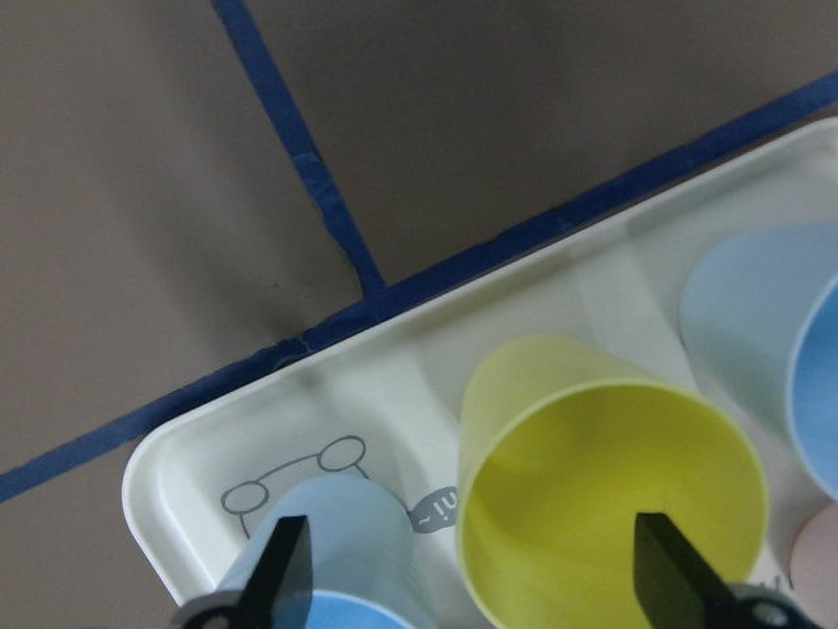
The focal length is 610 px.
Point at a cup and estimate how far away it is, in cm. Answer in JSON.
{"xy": [578, 442], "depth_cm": 21.9}
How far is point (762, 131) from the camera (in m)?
0.21
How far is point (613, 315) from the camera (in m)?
0.22
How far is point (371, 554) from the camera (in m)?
0.17
